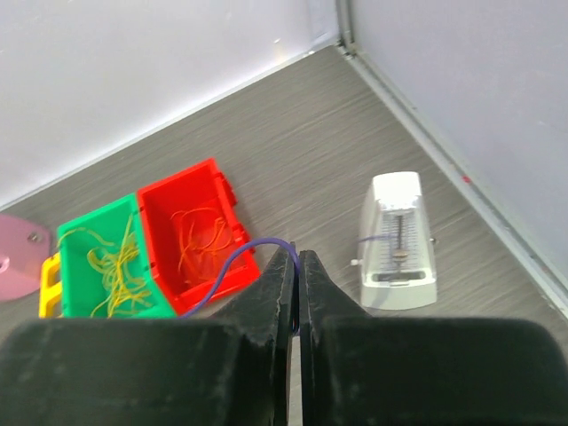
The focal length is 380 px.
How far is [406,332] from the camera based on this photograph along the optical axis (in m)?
0.034

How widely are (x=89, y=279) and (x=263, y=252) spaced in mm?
241

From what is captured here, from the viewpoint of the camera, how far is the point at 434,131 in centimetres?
57.5

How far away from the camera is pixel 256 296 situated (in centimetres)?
9.5

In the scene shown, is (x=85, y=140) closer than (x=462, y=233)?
No

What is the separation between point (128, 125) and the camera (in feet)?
2.310

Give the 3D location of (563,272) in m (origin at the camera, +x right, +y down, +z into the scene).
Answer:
(0.337, 0.072, 0.442)

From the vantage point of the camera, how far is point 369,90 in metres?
0.633

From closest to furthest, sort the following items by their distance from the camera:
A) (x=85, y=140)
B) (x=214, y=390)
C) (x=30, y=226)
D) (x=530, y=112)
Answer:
1. (x=214, y=390)
2. (x=530, y=112)
3. (x=30, y=226)
4. (x=85, y=140)

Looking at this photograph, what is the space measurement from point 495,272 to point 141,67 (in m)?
0.605

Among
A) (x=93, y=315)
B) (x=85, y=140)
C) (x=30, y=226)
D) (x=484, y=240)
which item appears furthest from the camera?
(x=85, y=140)

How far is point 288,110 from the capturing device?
0.657 meters

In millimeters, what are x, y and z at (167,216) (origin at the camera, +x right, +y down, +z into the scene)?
(-174, 5, 584)

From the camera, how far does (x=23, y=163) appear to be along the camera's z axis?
0.683 m

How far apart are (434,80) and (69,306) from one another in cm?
56.8

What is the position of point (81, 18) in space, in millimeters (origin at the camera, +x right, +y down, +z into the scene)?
(-282, -272, 547)

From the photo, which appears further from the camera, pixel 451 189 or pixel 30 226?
pixel 30 226

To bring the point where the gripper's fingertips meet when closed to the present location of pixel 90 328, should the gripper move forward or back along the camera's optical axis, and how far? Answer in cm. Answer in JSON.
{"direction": "back", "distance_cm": 11.4}

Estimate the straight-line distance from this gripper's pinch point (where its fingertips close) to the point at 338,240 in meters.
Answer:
0.384

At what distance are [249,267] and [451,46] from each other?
0.371m

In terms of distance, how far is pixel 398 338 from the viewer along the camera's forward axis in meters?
0.033

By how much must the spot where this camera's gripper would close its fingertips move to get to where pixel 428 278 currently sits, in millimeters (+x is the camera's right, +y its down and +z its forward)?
(152, 53, 258)

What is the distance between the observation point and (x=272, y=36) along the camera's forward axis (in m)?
0.680

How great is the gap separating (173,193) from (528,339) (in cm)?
55.5

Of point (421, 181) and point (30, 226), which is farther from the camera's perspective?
point (30, 226)

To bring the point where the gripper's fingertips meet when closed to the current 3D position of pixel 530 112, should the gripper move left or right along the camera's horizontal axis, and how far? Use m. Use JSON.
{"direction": "right", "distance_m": 0.255}

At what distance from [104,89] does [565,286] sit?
718 millimetres
